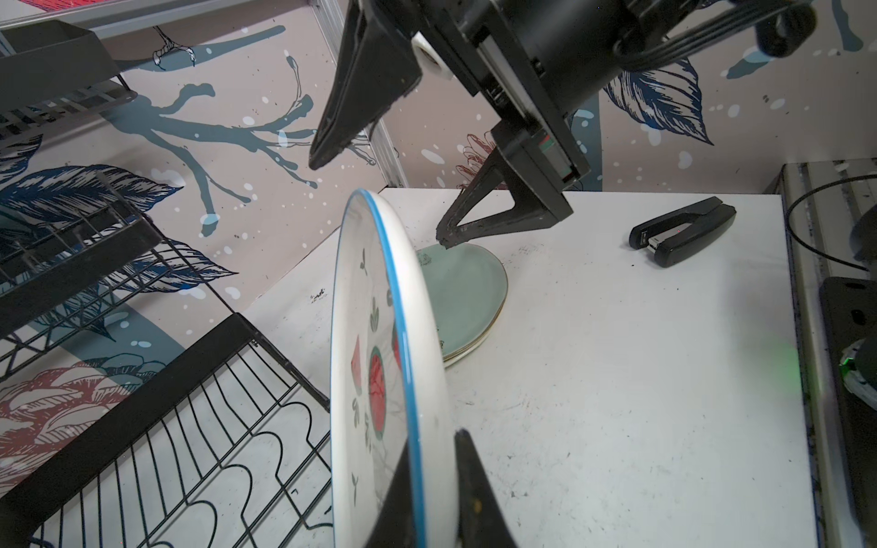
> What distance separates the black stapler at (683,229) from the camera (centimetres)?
34.1 cm
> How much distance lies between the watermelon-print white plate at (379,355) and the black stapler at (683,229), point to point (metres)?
0.361 m
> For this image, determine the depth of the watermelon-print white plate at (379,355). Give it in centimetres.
16.3 cm
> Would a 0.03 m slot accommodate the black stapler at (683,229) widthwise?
no
